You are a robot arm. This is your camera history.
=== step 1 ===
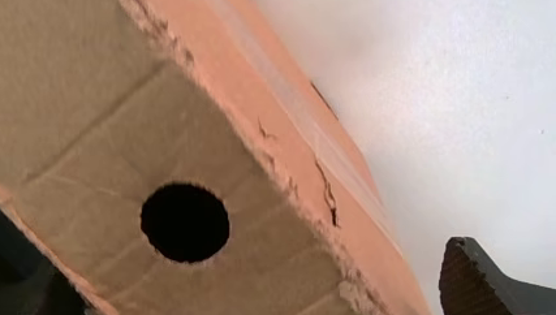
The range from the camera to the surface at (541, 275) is 39.5 cm.
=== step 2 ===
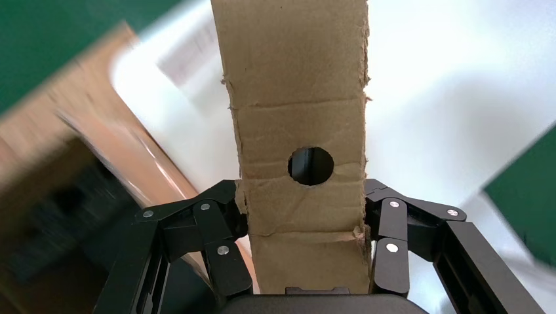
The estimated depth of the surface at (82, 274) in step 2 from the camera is 49.0 cm.
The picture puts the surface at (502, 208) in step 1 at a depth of 37.8 cm.
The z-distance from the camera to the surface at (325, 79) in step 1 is 34.5 cm.
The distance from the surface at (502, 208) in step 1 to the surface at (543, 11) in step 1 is 12.0 cm.
